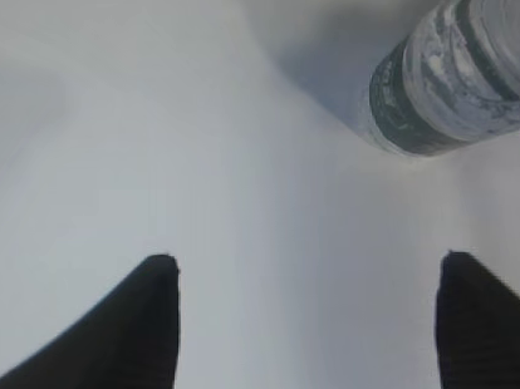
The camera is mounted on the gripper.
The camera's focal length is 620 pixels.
The off-center distance of the bottle at pixel (486, 62) from the gripper centerline is 6.2 centimetres right.
The TCP, moving up or down in the tool frame to center on the bottle at pixel (486, 62), needs to go 2.0 centimetres up.
To be level with the bottle at pixel (486, 62), the gripper must still advance 10.8 centimetres.
